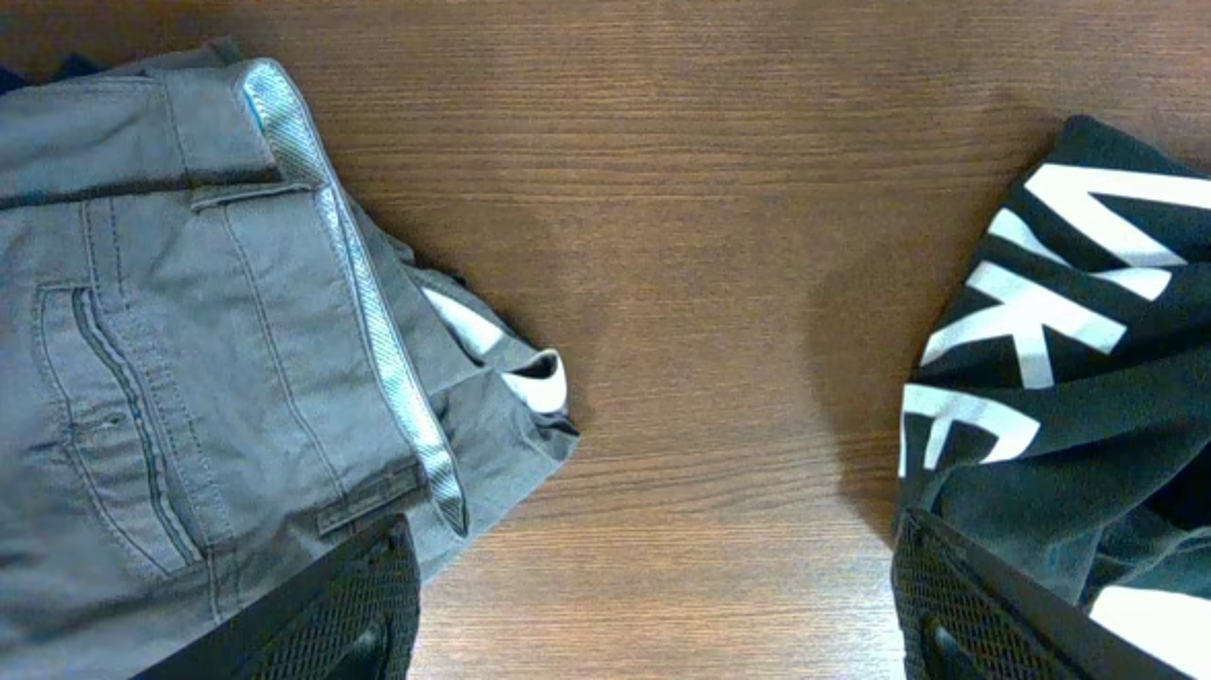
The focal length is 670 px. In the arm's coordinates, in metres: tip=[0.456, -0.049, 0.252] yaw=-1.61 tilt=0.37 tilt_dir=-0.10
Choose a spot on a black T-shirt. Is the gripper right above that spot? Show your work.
Black T-shirt: at (1109, 398)
Going straight down, the gripper lands at: (648, 332)
Gap right in the picture ≈ 0.202 m
Gap up in the picture ≈ -0.020 m
Picture right, in the arm's axes = (cos(yaw), sin(yaw)) = (cos(-1.61), sin(-1.61)) = (-0.039, -0.999)
Picture up, in the arm's axes = (-sin(yaw), cos(yaw)) = (0.999, -0.039)
Move = gap right × picture right + gap up × picture up = 0.202 × (-0.039, -0.999) + (-0.020) × (0.999, -0.039) = (-0.028, -0.201) m
Goal = tip + move = (0.456, -0.049) + (-0.028, -0.201) = (0.428, -0.250) m
Length of the move = √((-0.028)² + (-0.201)²) = 0.203 m
Lined up (within 0.02 m)? 0.203 ≥ 0.02, so no
